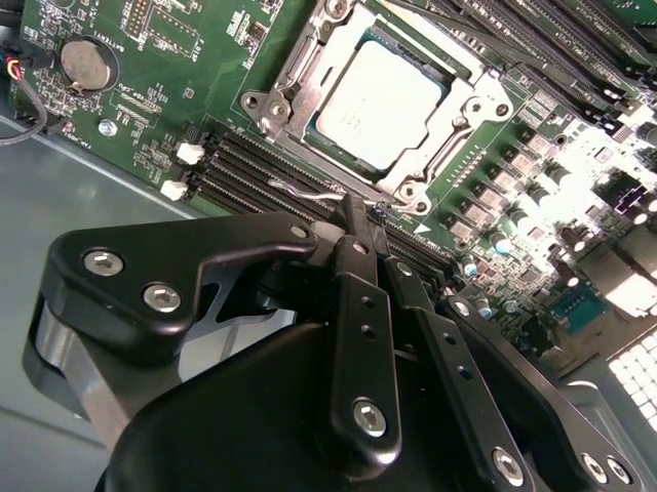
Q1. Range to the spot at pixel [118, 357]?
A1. 2.7 inches.

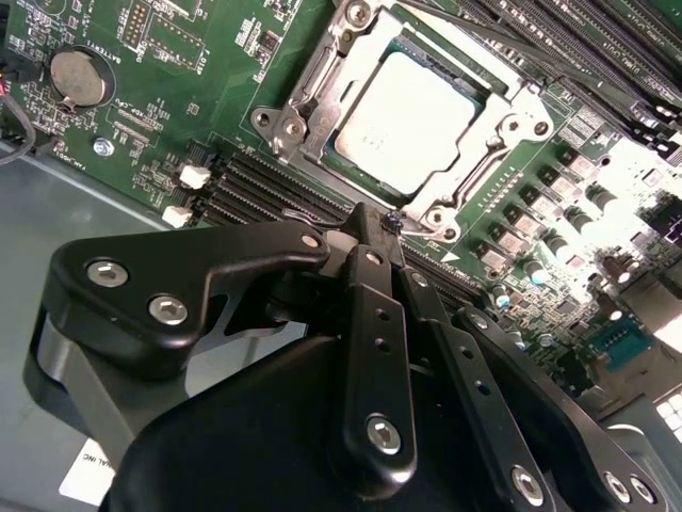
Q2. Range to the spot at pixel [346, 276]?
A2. 4.3 inches.

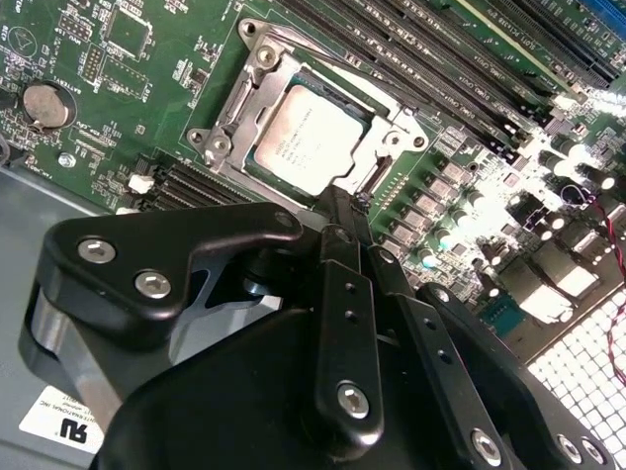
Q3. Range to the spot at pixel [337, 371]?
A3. 2.6 inches.

